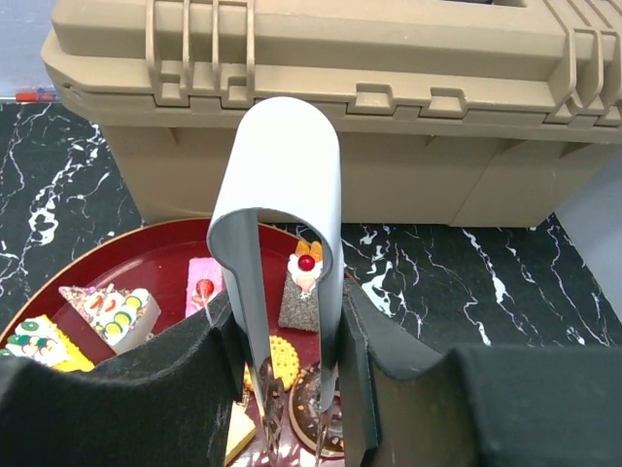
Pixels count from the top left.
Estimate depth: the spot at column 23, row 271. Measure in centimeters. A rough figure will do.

37 centimeters.

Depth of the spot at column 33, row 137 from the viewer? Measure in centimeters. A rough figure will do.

46 centimeters.

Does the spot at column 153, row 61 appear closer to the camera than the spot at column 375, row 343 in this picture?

Nope.

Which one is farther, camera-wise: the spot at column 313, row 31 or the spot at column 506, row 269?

The spot at column 506, row 269.

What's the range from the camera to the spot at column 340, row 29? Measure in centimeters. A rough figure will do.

25 centimeters.

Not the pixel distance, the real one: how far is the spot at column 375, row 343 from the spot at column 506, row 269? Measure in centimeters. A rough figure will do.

39 centimeters.

